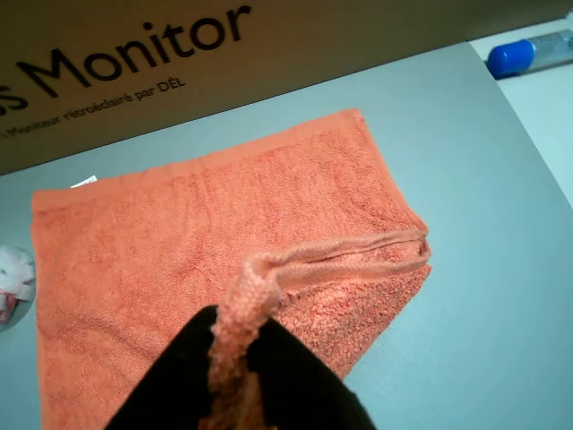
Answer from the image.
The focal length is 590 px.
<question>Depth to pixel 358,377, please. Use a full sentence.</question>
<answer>The camera's distance to pixel 358,377 comes out to 23.9 centimeters.</answer>
